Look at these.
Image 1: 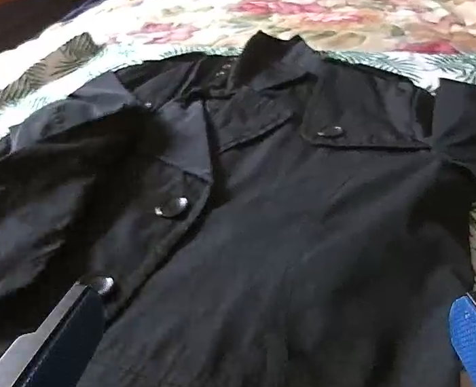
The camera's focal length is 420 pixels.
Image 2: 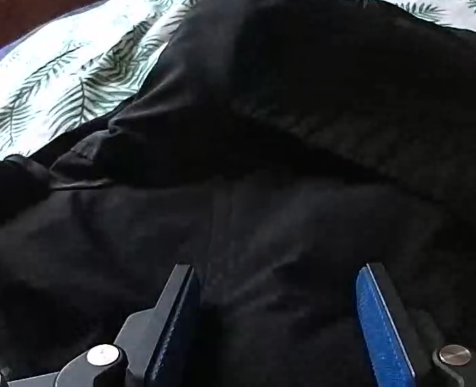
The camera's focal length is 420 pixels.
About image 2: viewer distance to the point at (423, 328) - 8.5 cm
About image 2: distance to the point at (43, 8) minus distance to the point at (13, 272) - 93.0 cm
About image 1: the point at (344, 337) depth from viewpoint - 18.9 cm
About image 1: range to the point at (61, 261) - 25.8 cm
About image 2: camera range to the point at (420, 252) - 13.7 cm
